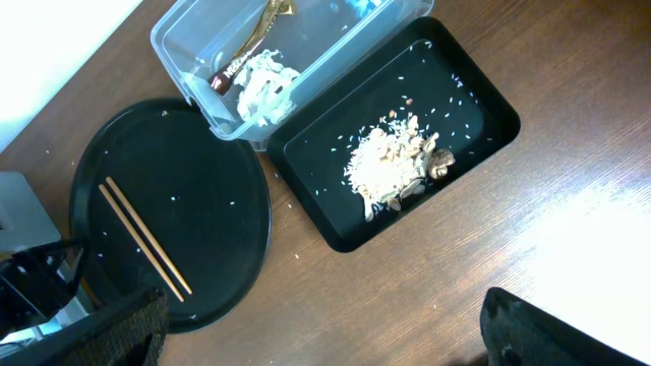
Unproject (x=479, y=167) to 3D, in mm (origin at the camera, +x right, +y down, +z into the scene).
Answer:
(197, -19, 414)

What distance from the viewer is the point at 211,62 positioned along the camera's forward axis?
50.4 centimetres

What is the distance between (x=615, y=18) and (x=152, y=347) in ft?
1.768

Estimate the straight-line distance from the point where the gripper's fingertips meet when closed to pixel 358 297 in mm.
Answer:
379

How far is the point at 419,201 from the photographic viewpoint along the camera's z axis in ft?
1.379

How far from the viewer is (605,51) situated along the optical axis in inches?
15.08

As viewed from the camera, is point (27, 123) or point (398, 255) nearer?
point (398, 255)

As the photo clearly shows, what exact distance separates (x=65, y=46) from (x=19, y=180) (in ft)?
0.842

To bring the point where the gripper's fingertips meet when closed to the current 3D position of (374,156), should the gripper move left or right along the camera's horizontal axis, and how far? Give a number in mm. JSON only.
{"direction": "right", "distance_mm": 70}

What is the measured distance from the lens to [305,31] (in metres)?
0.468

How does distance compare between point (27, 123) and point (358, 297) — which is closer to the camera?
point (358, 297)

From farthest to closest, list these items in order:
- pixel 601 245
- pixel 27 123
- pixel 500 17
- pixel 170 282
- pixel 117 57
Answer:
1. pixel 27 123
2. pixel 117 57
3. pixel 170 282
4. pixel 500 17
5. pixel 601 245

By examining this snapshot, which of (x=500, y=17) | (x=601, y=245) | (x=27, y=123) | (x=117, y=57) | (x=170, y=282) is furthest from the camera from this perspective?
(x=27, y=123)

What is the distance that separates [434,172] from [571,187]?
16.1 centimetres

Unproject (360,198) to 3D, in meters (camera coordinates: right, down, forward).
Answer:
(0.051, 0.022, 0.449)

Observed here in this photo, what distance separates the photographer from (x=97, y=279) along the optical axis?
546 mm

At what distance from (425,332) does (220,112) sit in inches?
15.54

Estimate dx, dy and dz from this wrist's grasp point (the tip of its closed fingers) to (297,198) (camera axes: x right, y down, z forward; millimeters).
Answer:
(-33, -13, 338)

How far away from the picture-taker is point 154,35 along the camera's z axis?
0.414 m

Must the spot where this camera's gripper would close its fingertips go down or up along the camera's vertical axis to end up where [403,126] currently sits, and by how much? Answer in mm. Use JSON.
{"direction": "up", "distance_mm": 109}

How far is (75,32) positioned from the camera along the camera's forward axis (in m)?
0.528

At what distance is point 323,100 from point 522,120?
25.1 cm

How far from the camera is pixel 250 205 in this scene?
48.6cm

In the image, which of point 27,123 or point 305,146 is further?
point 27,123

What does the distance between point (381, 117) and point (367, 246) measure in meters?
0.175

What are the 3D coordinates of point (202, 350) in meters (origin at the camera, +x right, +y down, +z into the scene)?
(-0.186, 0.261, 0.509)

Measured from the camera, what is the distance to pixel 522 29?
0.404 m
